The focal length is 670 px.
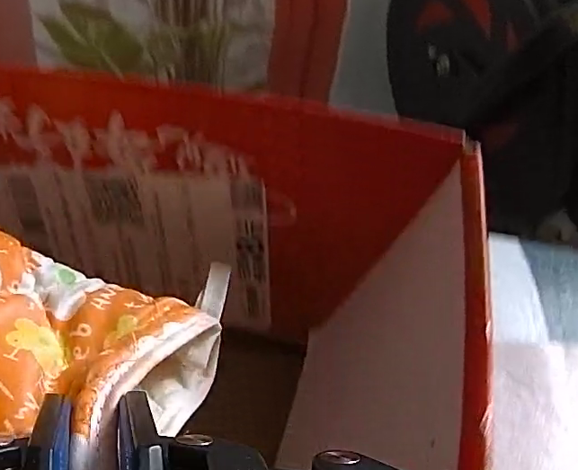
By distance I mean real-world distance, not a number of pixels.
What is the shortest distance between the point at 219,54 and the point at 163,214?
556 mm

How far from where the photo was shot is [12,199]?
0.915 feet

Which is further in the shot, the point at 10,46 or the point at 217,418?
the point at 10,46

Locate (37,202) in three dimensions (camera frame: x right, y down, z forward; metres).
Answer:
(-0.109, -0.015, 0.278)

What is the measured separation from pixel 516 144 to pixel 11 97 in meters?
0.820

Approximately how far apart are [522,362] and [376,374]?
0.146m

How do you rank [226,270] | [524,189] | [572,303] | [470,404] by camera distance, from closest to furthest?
[470,404], [226,270], [572,303], [524,189]

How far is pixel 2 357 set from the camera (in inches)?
5.37

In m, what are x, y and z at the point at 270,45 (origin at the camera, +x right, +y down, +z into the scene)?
(-0.016, -0.230, 0.804)

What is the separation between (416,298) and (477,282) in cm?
3.8

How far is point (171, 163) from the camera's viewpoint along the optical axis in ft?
0.835

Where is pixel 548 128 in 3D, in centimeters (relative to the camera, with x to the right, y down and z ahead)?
(36.6, -14.3, 87.1)

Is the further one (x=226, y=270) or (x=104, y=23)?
(x=104, y=23)

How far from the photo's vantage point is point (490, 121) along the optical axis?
96.9cm

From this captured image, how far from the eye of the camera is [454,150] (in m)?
0.231

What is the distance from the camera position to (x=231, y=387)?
0.924ft

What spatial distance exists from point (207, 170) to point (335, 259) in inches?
2.44

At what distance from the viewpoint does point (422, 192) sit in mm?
243

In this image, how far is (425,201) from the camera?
24.6 cm

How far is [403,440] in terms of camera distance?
173 millimetres

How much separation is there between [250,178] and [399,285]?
0.225 ft

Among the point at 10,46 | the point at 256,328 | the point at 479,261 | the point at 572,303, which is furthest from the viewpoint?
the point at 10,46

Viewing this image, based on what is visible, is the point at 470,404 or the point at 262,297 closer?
the point at 470,404
